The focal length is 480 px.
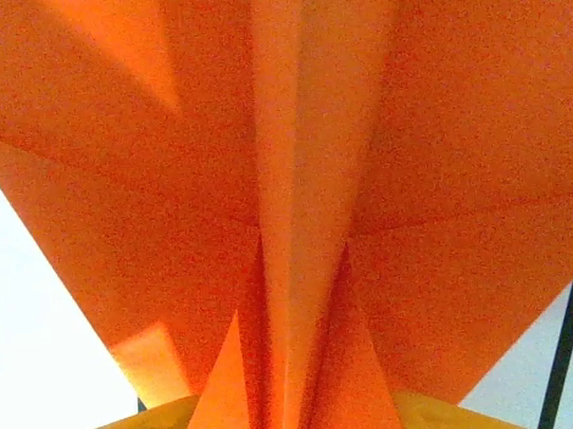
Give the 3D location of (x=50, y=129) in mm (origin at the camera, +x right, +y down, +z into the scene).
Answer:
(-46, -16, 93)

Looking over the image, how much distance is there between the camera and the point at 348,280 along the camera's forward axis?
8.6 centimetres

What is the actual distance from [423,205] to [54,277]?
8.3 centimetres

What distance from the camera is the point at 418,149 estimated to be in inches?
3.53

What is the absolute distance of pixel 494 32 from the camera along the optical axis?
8.6 centimetres

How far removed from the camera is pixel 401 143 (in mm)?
89

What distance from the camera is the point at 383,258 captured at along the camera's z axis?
0.297 feet

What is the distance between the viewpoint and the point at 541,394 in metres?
0.114

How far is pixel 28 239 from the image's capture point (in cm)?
10.8

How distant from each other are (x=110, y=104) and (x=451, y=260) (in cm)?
7.1

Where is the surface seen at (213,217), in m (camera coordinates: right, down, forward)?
(-0.014, 0.001, 0.095)

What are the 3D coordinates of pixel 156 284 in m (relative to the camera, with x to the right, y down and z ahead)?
(-0.024, 0.013, 0.090)

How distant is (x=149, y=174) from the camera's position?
9.4cm

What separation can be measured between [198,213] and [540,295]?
0.067 meters

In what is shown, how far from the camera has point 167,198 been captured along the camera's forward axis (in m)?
0.095

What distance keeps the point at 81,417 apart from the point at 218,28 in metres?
0.099

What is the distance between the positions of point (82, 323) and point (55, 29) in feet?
0.211

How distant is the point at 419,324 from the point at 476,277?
1.4 centimetres
